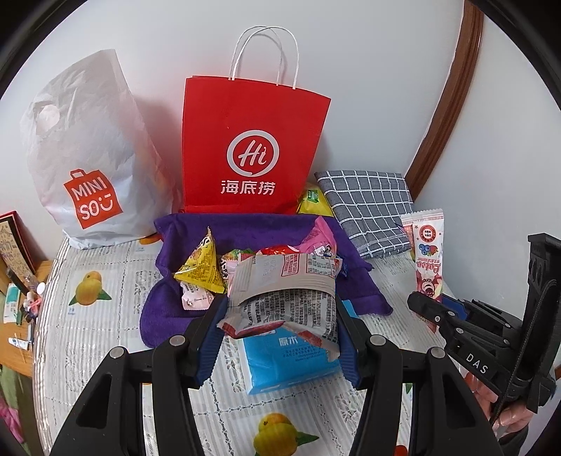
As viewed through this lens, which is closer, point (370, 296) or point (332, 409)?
point (332, 409)

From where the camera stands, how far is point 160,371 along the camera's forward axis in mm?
57

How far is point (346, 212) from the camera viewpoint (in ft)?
1.454

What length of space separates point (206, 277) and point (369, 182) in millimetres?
468

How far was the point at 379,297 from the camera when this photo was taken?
0.316m

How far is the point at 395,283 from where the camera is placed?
0.399 meters

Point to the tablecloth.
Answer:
(87,315)

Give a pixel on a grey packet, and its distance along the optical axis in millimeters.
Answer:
(285,298), 105 millimeters

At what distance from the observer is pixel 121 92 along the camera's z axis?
6.85 inches

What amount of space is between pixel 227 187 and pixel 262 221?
3.70 inches

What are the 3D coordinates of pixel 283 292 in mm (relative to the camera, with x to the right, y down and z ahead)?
(4, 24, 107)

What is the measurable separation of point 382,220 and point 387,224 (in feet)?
0.059

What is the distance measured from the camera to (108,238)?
0.296 m

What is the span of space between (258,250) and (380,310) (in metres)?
0.242

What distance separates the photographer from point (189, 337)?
0.266 feet

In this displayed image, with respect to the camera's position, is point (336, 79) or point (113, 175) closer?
point (113, 175)

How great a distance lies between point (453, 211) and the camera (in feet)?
1.639

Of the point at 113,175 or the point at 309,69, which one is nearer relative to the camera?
the point at 113,175

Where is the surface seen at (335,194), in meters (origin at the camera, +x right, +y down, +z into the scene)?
(0.132, -0.109, 0.461)
